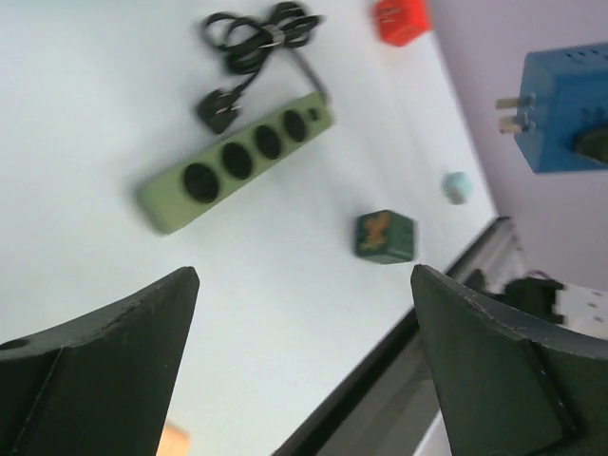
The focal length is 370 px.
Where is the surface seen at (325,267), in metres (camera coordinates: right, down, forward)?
(0.021, 0.044, 0.443)

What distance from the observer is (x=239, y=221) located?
0.378 m

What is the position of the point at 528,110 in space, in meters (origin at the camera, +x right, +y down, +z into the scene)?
(0.137, -0.074, 0.228)

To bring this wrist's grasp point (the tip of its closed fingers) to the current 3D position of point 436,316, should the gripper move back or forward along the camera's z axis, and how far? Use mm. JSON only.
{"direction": "back", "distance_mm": 28}

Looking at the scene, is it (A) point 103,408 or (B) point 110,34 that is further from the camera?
(B) point 110,34

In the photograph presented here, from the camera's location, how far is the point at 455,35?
732mm

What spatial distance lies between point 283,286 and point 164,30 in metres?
0.281

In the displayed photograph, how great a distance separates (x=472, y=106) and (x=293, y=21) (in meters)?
0.477

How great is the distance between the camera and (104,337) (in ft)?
0.269

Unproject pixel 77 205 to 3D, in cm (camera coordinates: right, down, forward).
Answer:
(-17.9, -2.0, 28.6)

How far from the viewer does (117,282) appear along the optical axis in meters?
0.296

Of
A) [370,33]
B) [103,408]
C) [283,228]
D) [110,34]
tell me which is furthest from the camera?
[370,33]

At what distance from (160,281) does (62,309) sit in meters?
0.200

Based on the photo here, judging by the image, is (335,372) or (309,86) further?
(309,86)

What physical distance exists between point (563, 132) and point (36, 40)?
37.6 centimetres

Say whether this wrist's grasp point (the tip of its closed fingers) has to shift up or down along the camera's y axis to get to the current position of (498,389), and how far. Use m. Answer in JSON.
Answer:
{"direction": "down", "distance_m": 0.018}

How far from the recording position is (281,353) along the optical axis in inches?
15.14

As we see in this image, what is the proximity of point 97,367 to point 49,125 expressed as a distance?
276 mm

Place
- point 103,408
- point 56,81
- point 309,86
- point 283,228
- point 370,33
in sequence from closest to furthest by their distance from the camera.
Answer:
point 103,408
point 56,81
point 283,228
point 309,86
point 370,33

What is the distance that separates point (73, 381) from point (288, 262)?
33.8 cm

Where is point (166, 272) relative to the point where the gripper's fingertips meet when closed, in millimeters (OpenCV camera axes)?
(-121, 18, 173)

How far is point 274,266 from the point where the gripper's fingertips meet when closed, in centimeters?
25.0

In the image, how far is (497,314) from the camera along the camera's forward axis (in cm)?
9.3

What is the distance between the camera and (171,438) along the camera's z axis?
0.254 m

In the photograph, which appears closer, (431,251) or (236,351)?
(236,351)

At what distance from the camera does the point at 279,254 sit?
15.89 inches

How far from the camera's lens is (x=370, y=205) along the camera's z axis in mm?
516
